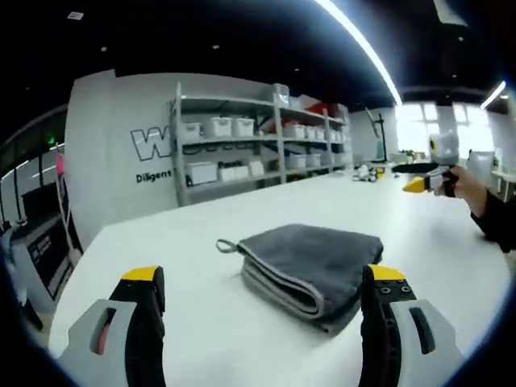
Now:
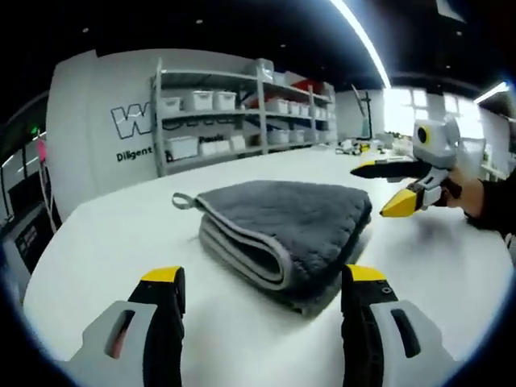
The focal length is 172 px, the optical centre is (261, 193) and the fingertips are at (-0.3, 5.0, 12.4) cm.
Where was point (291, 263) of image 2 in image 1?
[324, 300]
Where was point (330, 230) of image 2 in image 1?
[349, 273]
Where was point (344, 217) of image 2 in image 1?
[360, 263]
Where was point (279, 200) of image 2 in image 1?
[309, 247]
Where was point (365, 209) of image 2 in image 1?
[378, 252]
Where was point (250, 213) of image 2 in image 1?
[287, 259]
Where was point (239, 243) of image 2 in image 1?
[281, 285]
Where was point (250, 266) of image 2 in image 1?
[291, 302]
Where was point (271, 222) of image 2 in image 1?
[305, 267]
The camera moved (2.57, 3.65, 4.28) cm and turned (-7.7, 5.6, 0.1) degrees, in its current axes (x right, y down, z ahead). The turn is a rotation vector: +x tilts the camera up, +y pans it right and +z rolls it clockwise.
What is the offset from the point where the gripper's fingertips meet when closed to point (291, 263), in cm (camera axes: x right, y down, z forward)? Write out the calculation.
In image 1: (324, 300)
Lens distortion: too large to triangulate
Depth ≈ 10.1 cm
Right of the camera ≈ 1.9 cm
Down from the camera ≈ 4.4 cm
From the fingertips = (right, down, depth) - fingertips = (1.9, 4.4, 10.1) - (-0.3, 5.0, 12.4) = (2.2, -0.6, -2.3) cm
Between the fingers? maybe
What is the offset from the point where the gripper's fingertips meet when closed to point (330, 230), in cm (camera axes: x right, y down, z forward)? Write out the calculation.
In image 1: (349, 273)
Lens distortion: too large to triangulate
Depth ≈ 13.3 cm
Right of the camera ≈ 5.8 cm
Down from the camera ≈ 3.1 cm
From the fingertips = (right, down, depth) - fingertips = (5.8, 3.1, 13.3) - (-0.3, 5.0, 12.4) = (6.1, -1.9, 0.9) cm
Between the fingers? no
